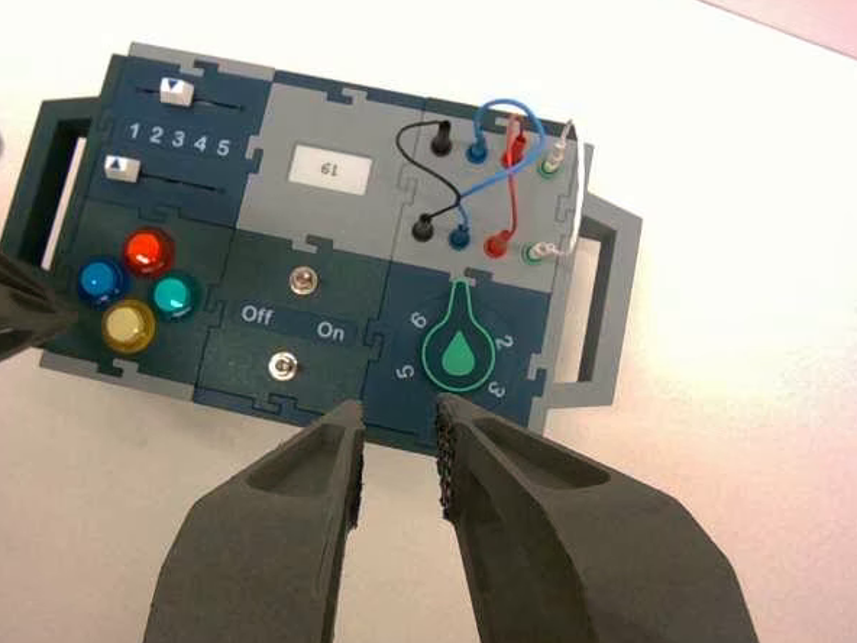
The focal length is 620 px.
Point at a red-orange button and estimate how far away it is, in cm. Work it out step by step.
Location: (148, 245)
Endpoints: (125, 252), (172, 252)
Size in pixels = 172 - 125 = 47 px
Real size ~ 2.9 cm
Depth = focal length * real size / size in pixels = 620 * 2.9 / 47 = 38.3 cm
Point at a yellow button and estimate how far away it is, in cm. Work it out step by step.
Location: (126, 317)
Endpoints: (128, 300), (128, 352)
Size in pixels = 352 - 300 = 52 px
Real size ~ 3.2 cm
Depth = focal length * real size / size in pixels = 620 * 3.2 / 52 = 38.2 cm
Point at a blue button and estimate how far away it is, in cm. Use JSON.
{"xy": [100, 278], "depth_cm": 37.2}
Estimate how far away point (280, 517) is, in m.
0.08
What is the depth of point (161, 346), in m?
0.37
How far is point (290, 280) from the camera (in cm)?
37.6
